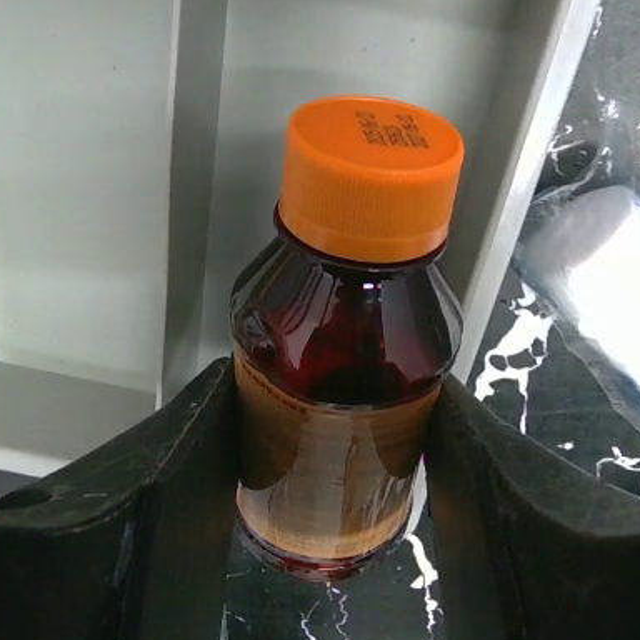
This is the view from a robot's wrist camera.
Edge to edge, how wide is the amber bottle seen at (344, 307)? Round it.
4 cm
